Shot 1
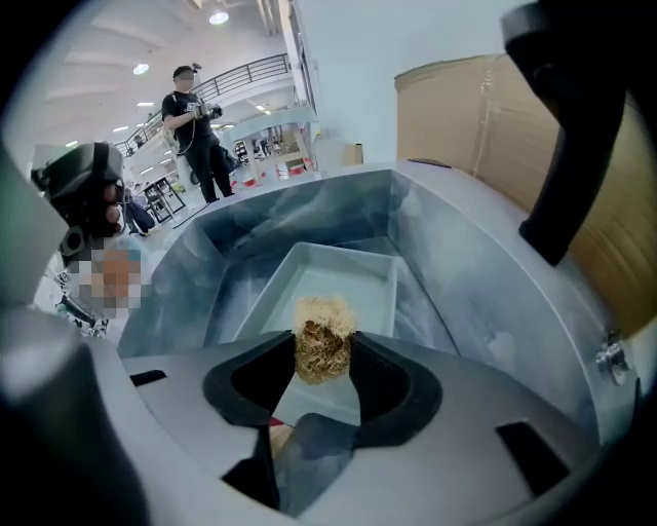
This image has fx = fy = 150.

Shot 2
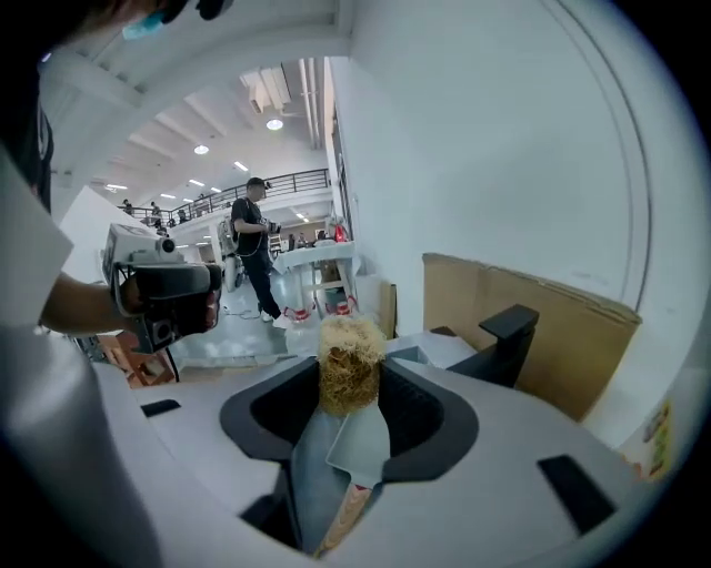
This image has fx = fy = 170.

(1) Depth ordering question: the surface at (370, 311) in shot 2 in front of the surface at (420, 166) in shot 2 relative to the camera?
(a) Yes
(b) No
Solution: b
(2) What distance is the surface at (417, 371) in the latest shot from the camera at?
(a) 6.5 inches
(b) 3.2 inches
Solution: b
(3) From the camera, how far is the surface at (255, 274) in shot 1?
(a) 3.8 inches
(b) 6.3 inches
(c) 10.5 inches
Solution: c
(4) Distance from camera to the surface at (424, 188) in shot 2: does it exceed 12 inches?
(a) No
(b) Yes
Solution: b
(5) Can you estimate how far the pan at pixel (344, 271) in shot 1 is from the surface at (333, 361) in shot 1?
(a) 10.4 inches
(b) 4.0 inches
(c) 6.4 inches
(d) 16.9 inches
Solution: c
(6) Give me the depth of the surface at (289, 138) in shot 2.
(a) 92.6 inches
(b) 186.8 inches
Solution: b
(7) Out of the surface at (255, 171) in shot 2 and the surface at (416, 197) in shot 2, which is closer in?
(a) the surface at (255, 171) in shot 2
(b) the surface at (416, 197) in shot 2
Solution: b
